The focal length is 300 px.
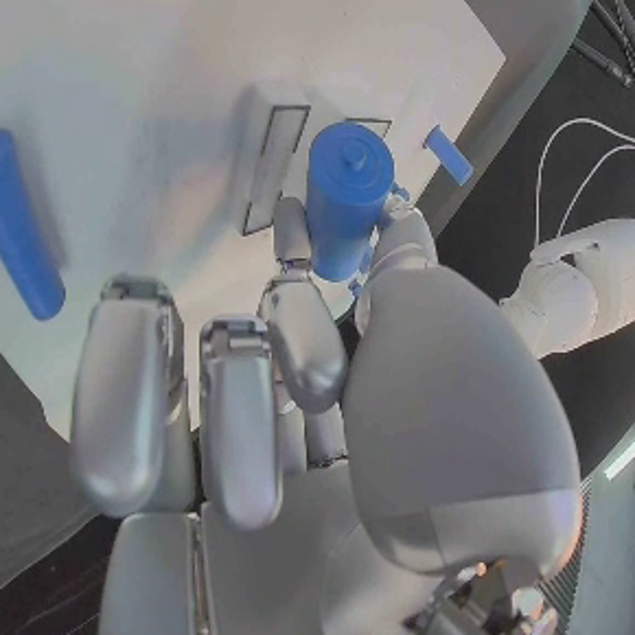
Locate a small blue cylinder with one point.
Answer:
(349,195)

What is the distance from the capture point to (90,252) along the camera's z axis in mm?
91

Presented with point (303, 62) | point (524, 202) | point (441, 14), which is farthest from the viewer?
point (524, 202)

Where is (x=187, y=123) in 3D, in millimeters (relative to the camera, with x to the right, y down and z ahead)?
(-45, -51, 86)

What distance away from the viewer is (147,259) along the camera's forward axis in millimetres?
116

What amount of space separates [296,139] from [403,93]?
92mm

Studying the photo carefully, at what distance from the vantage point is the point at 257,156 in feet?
0.345

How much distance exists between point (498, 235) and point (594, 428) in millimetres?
714

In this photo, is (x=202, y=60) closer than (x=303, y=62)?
Yes

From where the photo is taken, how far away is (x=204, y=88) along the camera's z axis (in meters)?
0.081

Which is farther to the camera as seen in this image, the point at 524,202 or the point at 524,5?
the point at 524,202

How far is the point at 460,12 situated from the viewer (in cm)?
12.5

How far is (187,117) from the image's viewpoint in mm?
84

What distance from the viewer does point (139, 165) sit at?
84 mm

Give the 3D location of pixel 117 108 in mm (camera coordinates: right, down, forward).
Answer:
(-59, -46, 66)

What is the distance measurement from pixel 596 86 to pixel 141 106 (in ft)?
2.574

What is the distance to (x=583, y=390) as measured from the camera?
2.359 ft

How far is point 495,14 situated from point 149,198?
0.813 feet

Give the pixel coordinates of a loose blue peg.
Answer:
(12, 220)
